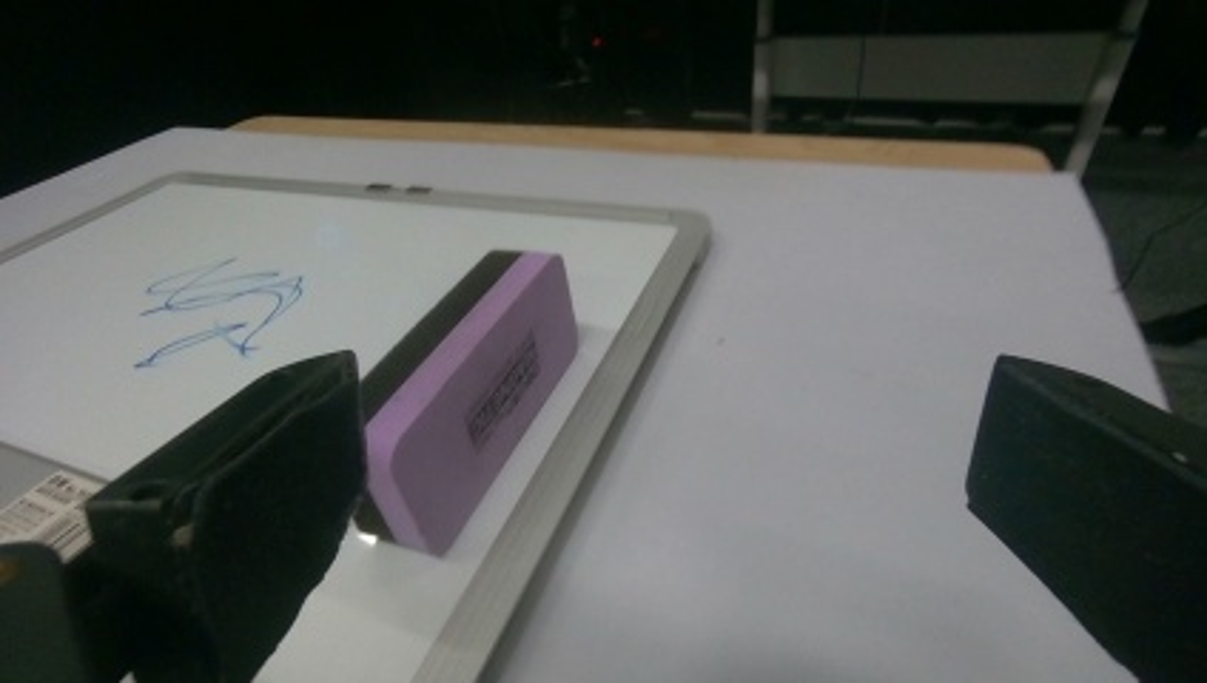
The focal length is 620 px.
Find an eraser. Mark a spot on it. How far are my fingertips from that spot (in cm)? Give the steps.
Where the fingertips would meet: at (651, 388), depth: about 11.2 cm
Eraser: at (459, 388), depth: about 19.0 cm
Ahead = object depth - fingertip depth = 19.0 - 11.2 = 7.8 cm
Right of the fingertips: about -5.2 cm
Down from the fingertips: about 0.6 cm
Distance = sqrt(ahead^2 + right^2 + down^2) = sqrt(7.8^2 + (-5.2)^2 + 0.6^2) = 9.4 cm
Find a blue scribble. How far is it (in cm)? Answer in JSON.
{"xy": [194, 291], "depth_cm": 34.6}
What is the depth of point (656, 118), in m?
2.10
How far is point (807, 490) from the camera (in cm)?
21.0
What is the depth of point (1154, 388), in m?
0.23
